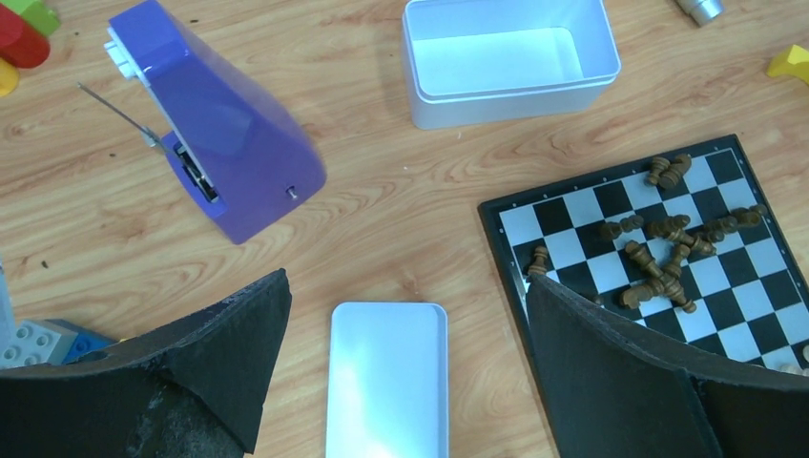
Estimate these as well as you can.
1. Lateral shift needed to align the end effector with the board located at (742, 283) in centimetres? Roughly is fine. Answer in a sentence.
The lateral move that lines the hand up with the board located at (742, 283) is 31 cm right.
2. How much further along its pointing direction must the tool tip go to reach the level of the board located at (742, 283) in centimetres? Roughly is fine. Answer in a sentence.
The remaining forward travel before the fingers are even with the board located at (742, 283) is 12 cm.
